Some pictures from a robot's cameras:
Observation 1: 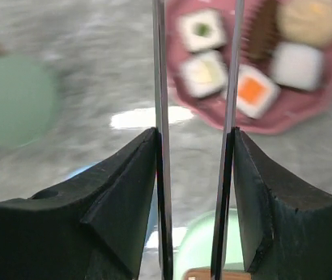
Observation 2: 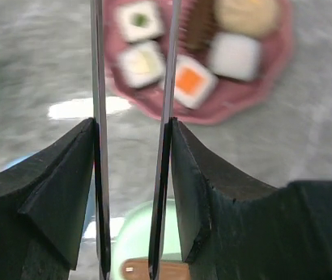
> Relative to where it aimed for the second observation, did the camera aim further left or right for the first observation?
Left
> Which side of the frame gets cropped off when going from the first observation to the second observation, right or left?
Left
